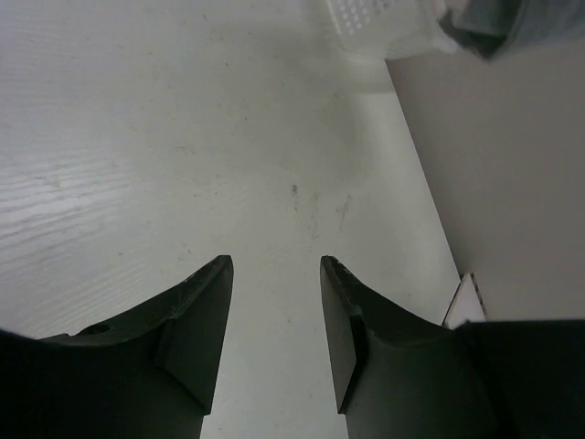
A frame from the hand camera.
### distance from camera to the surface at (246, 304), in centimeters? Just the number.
25.4

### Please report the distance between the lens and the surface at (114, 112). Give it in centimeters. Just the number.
20.8

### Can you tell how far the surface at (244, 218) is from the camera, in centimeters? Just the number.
27.0

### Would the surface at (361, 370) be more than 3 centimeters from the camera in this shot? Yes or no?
yes

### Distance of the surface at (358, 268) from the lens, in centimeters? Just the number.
38.4

